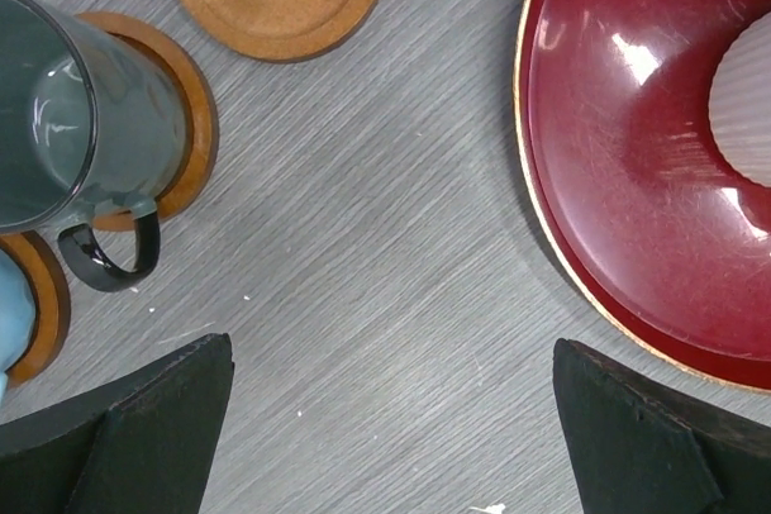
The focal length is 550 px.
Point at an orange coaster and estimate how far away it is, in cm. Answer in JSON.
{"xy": [282, 17], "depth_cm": 26.6}
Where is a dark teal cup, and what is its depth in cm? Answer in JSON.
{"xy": [25, 118], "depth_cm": 26.9}
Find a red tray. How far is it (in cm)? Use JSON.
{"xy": [767, 284], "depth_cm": 28.1}
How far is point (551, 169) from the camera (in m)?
0.27
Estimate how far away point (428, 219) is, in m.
0.29
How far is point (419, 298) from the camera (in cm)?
29.8
